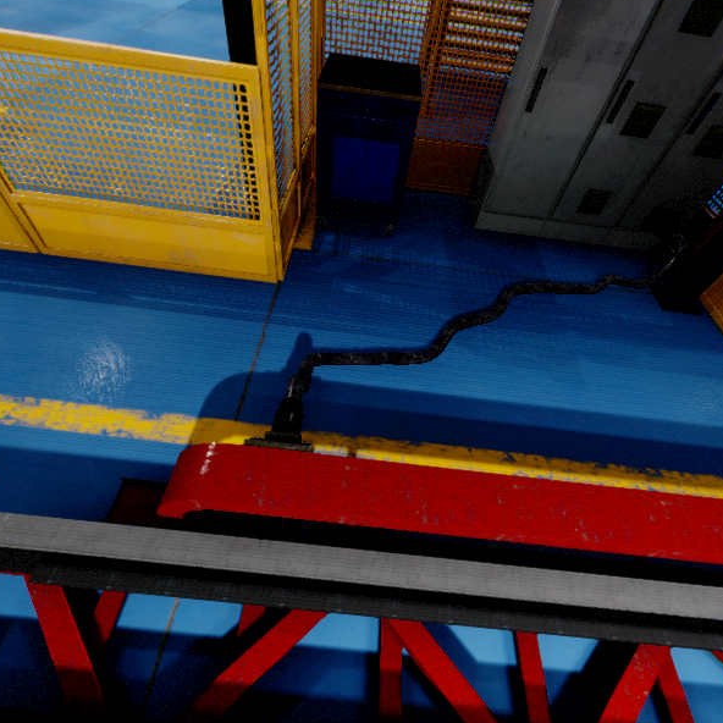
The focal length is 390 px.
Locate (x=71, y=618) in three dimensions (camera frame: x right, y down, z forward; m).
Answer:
(-1.23, 1.09, 1.62)

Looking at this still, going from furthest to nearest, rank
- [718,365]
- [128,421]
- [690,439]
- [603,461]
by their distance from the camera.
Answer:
[718,365] > [690,439] > [603,461] > [128,421]

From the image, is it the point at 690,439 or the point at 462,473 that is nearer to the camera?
the point at 462,473

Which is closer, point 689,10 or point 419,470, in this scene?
point 419,470

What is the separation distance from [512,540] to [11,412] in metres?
2.91

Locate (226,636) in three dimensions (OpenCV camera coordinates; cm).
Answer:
(-62, 127, 177)

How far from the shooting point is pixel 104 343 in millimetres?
2771

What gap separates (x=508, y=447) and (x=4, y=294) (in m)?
3.85

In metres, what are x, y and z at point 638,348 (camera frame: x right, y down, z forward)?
(2.33, -0.11, 3.30)

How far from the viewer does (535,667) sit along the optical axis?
69.0 inches

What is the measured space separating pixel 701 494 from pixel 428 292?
2.38 metres

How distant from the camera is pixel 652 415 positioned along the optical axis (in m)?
2.85

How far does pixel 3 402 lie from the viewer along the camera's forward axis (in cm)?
241

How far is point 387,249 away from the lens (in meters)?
3.84

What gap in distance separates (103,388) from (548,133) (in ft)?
13.4

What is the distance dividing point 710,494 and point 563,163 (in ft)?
9.66

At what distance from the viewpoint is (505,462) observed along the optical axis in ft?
8.16

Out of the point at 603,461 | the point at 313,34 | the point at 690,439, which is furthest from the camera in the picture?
the point at 313,34

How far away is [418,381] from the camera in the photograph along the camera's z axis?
2836 mm

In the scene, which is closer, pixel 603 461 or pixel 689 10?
pixel 603 461

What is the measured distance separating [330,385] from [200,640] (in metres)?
1.57

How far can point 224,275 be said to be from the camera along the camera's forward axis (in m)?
3.34

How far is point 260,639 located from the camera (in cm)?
164
